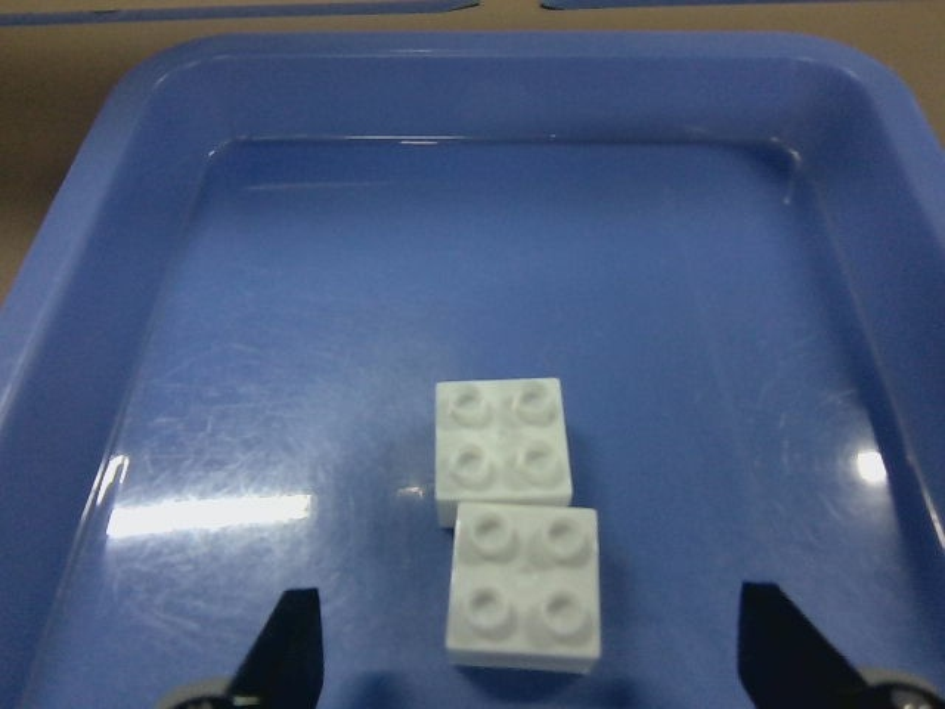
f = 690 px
The gap from the gripper tips to the block at 523,582 is around 1.3 centimetres.
